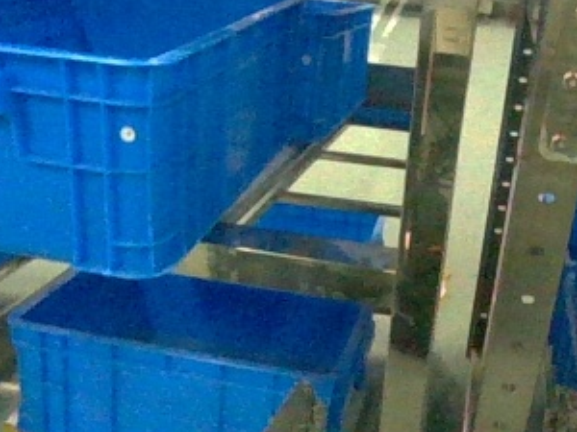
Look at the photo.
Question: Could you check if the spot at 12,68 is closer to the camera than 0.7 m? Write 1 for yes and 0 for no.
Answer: 1

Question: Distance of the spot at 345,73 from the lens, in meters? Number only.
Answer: 1.081

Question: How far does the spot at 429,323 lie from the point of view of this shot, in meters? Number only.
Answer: 0.654

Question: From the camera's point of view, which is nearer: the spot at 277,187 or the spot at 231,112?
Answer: spot at 231,112

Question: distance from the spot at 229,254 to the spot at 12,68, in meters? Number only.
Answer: 0.233

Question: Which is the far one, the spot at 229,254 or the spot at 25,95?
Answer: spot at 229,254

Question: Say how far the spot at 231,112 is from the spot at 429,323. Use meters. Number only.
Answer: 0.250

